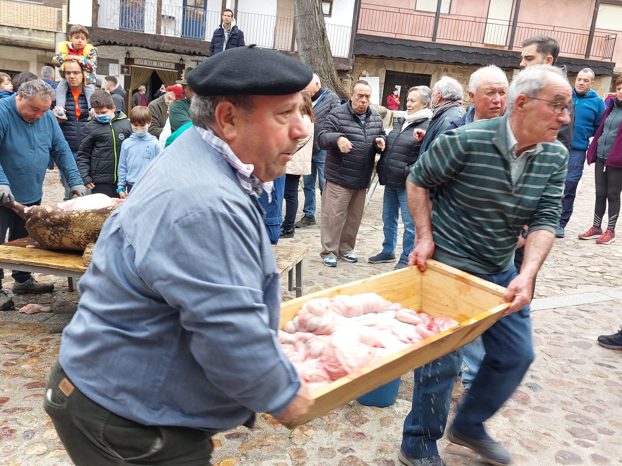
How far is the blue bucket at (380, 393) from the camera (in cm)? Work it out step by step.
Edge pixels: (356, 400), (400, 379)
True size ≈ 32.7 cm
Apparent size = √((400 - 356)² + (400 - 379)²) = 49 px
Focal length ≈ 550 px
Distance from the camera = focal length × true size / apparent size = 550 × 32.7 / 49 = 367.0 cm
